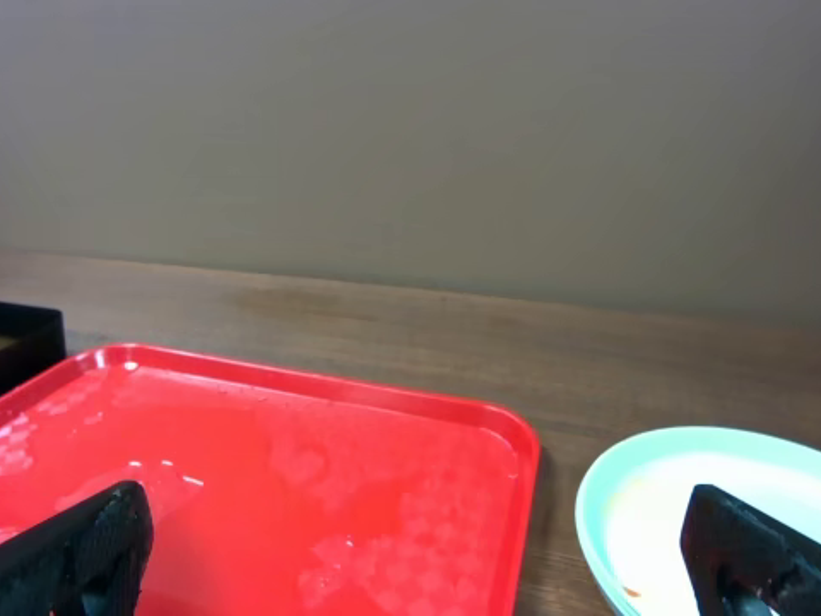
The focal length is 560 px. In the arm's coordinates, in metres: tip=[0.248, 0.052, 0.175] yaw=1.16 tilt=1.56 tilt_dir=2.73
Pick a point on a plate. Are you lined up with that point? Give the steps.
Plate: at (808, 488)
Where the gripper would land if lowered straight down: below the picture
Offset right in the picture: about 0.240 m
Offset up in the picture: about 0.192 m
Picture right, in the arm's axes = (cos(yaw), sin(yaw)) = (cos(1.16), sin(1.16)) = (0.399, 0.917)
Picture up, in the arm's axes = (-sin(yaw), cos(yaw)) = (-0.917, 0.399)
Move = offset right * picture right + offset up * picture up = 0.240 * (0.399, 0.917) + 0.192 * (-0.917, 0.399) = (-0.080, 0.297) m
Target = tip + move = (0.248, 0.052) + (-0.080, 0.297) = (0.168, 0.349) m
Distance to move = sqrt((-0.080)^2 + 0.297^2) = 0.308 m
Lined up (within 0.02 m)? 0.308 >= 0.02, so no
